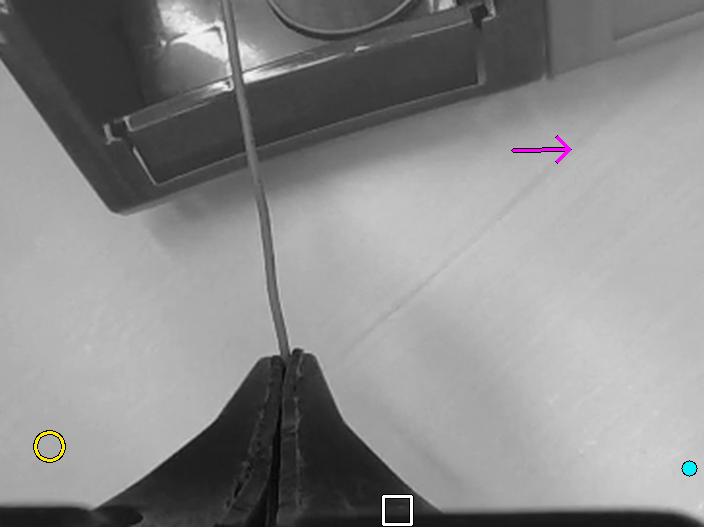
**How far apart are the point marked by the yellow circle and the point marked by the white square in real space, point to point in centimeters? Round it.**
It comes to 19 cm.

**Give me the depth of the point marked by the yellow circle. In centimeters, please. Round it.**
23 cm.

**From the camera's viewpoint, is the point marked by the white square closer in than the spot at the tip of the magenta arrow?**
yes

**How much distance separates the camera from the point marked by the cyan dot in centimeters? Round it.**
23 cm from the camera.

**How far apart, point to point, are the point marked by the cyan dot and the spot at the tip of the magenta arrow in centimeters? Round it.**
Looks like 10 cm.

